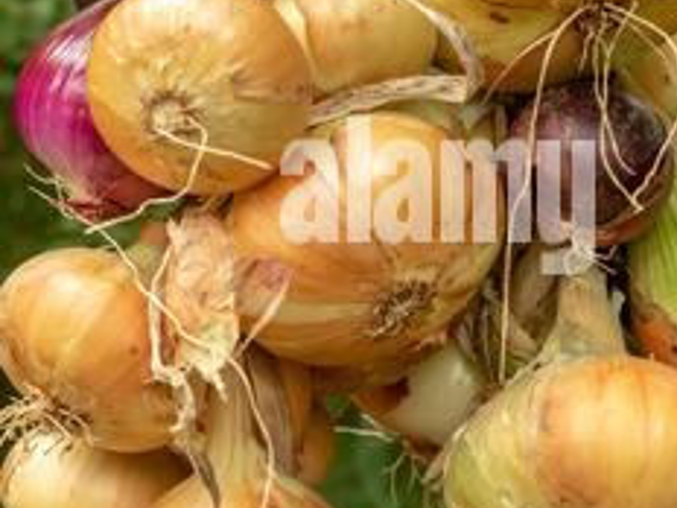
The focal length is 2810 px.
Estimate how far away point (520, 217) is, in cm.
81.9
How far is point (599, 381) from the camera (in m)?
0.775
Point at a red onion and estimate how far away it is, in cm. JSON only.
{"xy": [74, 124], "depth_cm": 81.7}
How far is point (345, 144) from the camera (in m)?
0.784
